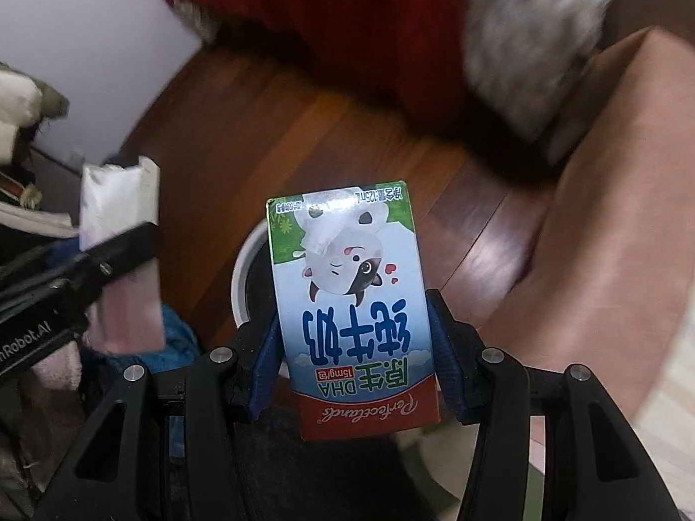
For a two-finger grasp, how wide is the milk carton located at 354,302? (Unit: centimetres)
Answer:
4.9 cm.
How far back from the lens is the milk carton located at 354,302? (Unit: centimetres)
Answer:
9.7 cm.
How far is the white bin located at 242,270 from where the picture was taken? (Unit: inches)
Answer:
17.2 in.
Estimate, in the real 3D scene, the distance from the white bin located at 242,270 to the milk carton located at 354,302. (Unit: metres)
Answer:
0.383 m.
